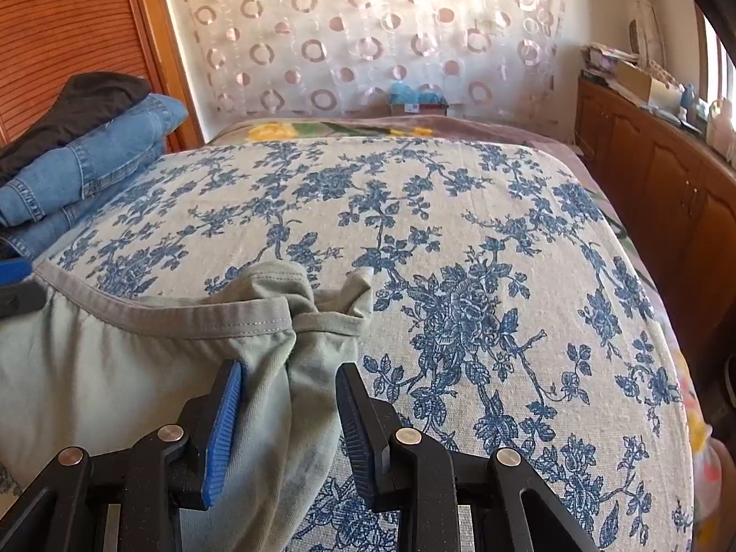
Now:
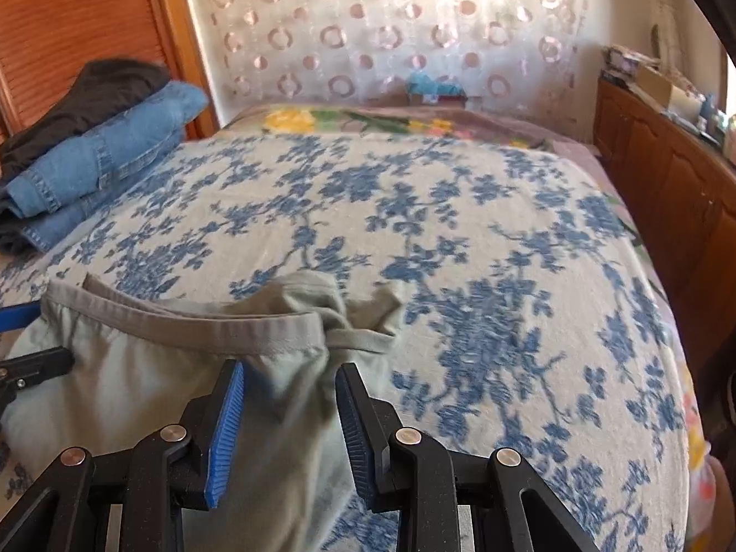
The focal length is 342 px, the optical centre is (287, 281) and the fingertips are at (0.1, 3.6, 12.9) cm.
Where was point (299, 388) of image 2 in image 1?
[268, 370]
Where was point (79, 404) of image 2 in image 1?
[58, 398]
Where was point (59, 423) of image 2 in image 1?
[38, 415]
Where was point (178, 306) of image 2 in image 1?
[155, 301]
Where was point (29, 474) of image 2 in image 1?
[10, 472]
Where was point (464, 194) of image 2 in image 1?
[438, 187]
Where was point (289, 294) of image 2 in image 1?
[258, 283]
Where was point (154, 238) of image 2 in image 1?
[134, 243]
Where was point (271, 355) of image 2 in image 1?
[239, 338]
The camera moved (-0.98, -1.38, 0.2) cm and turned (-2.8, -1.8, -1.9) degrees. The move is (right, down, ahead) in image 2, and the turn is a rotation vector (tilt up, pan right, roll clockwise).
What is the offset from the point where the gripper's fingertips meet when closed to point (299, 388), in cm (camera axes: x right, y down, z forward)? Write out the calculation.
Same point in image 1: (268, 370)
Lens distortion: small
Without the rotation = (268, 370) rotated by (2.8, 1.8, 1.9) degrees = (276, 352)
Shift in y = 352 − 388 = -36 px
Pixels from centre = 352 − 281 = 71 px
Depth = (focal length × move down − pixels from centre × move ahead) ÷ shift = (342 × (-1.38) − 71 × 0.2) ÷ (-36) = (-471.96 − 14.2) ÷ (-36) = -486.16 ÷ (-36) = 13.5 cm
Right of the camera = (x − centre x) × depth ÷ focal length = (299 − 287) × 13.5 ÷ 342 = 0.5 cm
Down from the camera = (y − centre y) × depth ÷ focal length = (388 − 281) × 13.5 ÷ 342 = 4.2 cm
From the fingertips = (right, down, depth) − fingertips = (0.5, 4.2, 13.5) − (0.1, 3.6, 12.9) = (0.4, 0.6, 0.6) cm
Is that point where the fingertips would close? yes
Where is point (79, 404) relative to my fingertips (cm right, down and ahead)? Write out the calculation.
Same point in image 1: (58, 398)
Lens distortion: large, but it has little effect on this depth
Without the rotation = (58, 398) rotated by (2.8, 1.8, 1.9) degrees = (73, 370)
Shift in y = 370 − 404 = -34 px
Pixels from centre = 370 − 281 = 89 px
Depth = (focal length × move down − pixels from centre × move ahead) ÷ shift = (342 × (-1.38) − 89 × 0.2) ÷ (-34) = (-471.96 − 17.8) ÷ (-34) = -489.76 ÷ (-34) = 14.4 cm
Right of the camera ≈ -10.8 cm
Down from the camera ≈ 6.3 cm
From the fingertips = (right, down, depth) − fingertips = (-10.8, 6.3, 14.4) − (0.1, 3.6, 12.9) = (-10.9, 2.7, 1.5) cm
Is that point where the fingertips would close? no
